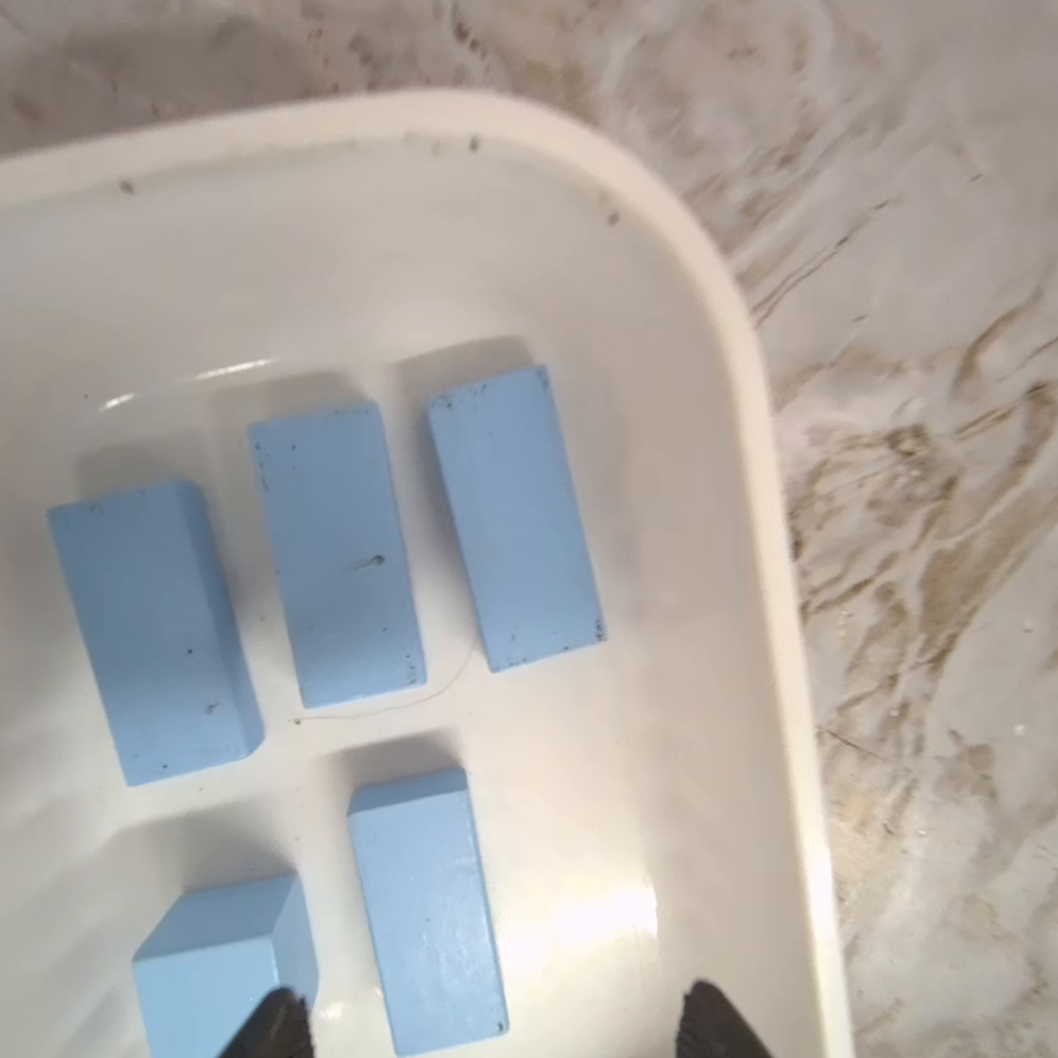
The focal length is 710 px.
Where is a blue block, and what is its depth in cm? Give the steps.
Pixel: (498, 438)
Edge pixels: (456, 533), (576, 504)
Size in the image = √((576 − 456)² + (533 − 504)²) = 123 px
Real size ≈ 2.8 cm
Distance from the camera = focal length × real size / size in the image = 710 × 2.8 / 123 = 16.2 cm
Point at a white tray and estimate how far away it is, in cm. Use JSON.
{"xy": [31, 336], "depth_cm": 13.0}
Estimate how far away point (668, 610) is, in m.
0.167
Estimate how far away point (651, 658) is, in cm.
17.7
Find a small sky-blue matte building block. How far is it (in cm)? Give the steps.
Pixel: (321, 455)
Edge pixels: (275, 567), (403, 542)
Size in the image = √((403 − 275)² + (567 − 542)²) = 130 px
Real size ≈ 2.9 cm
Distance from the camera = focal length × real size / size in the image = 710 × 2.9 / 130 = 15.8 cm
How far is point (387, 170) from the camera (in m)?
0.109
